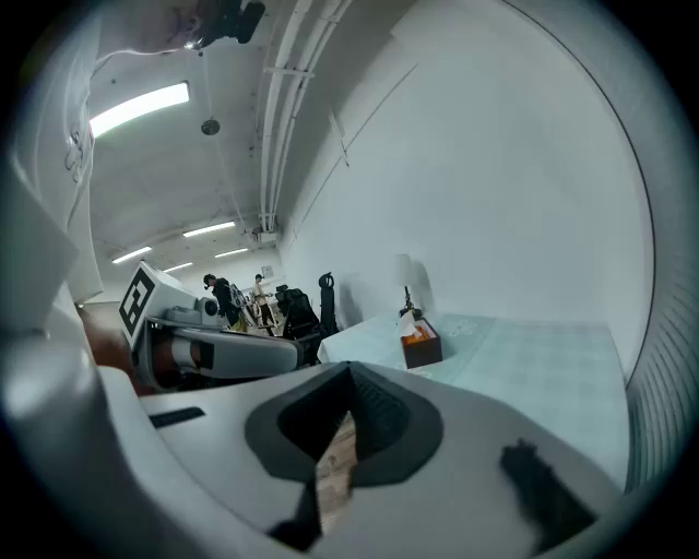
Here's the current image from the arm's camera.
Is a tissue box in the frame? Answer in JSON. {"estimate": true}
